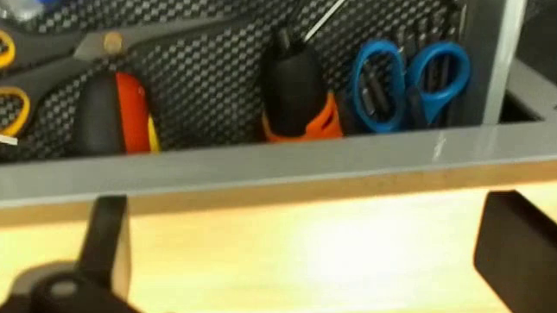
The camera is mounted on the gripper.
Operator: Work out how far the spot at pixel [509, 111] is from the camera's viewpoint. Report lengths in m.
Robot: 0.417 meters.
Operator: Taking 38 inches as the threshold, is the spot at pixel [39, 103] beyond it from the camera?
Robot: no
